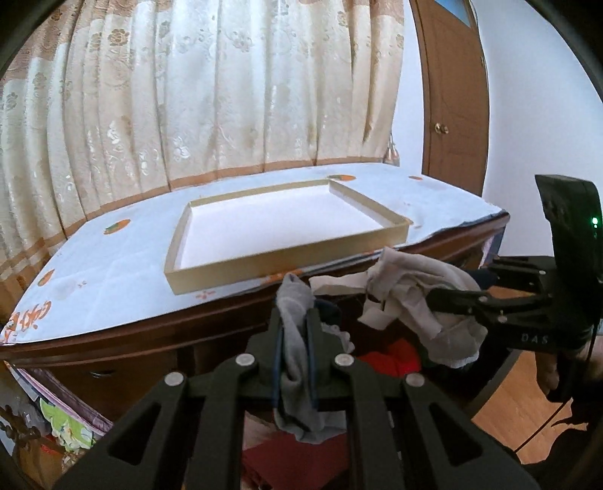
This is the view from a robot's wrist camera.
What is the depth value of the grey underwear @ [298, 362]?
About 92 mm.
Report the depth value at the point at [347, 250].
About 258 mm.
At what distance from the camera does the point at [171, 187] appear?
About 633 mm.
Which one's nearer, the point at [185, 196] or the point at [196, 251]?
The point at [196, 251].
